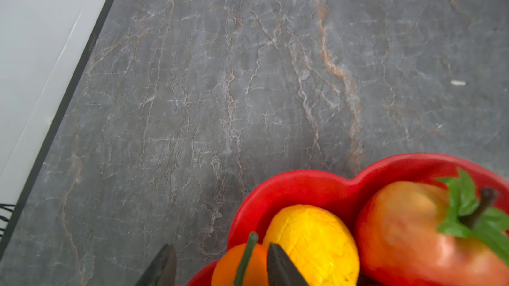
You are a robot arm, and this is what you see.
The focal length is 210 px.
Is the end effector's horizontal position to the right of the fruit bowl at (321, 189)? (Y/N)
N.

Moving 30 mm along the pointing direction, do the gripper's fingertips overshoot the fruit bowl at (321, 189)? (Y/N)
N.

